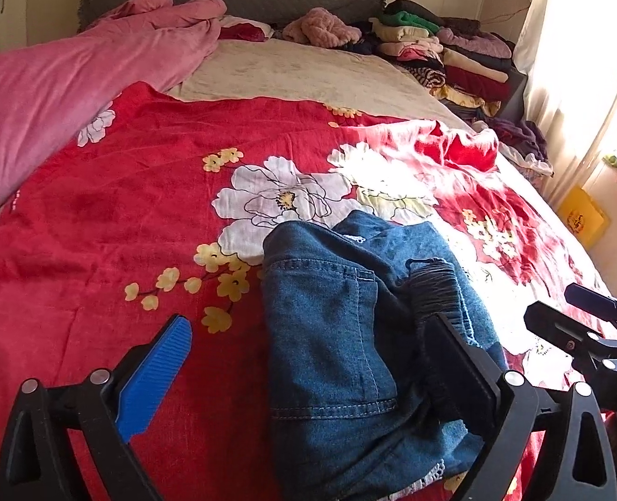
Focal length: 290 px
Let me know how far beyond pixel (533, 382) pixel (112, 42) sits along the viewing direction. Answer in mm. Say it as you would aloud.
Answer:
One hundred eighty-eight millimetres
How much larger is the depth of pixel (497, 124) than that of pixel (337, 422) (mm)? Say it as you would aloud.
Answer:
One thousand one hundred fifty-three millimetres
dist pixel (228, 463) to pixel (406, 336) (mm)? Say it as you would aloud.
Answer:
One hundred thirty-six millimetres
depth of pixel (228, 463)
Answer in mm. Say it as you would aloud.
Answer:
One hundred thirty-five millimetres
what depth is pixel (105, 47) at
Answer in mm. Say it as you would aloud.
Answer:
Three hundred fifty-nine millimetres
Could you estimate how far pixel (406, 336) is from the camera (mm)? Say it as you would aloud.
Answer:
One hundred sixty-six millimetres
